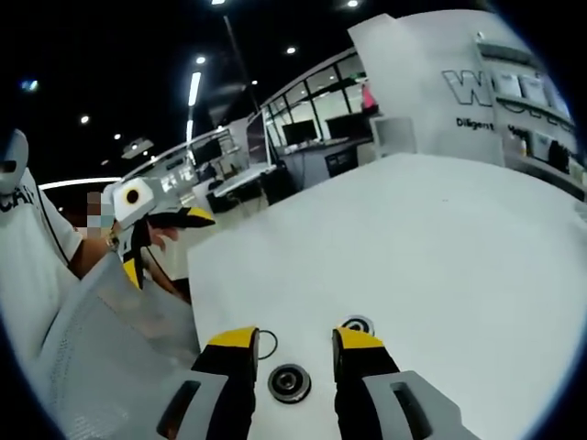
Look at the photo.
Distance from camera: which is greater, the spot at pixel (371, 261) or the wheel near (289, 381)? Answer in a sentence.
Checking the spot at pixel (371, 261) against the wheel near (289, 381), the farther from the camera turns out to be the spot at pixel (371, 261).

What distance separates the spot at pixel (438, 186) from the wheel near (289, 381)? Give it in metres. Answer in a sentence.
The Euclidean distance from the spot at pixel (438, 186) to the wheel near (289, 381) measures 0.60 m.

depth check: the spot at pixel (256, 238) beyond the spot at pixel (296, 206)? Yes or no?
No

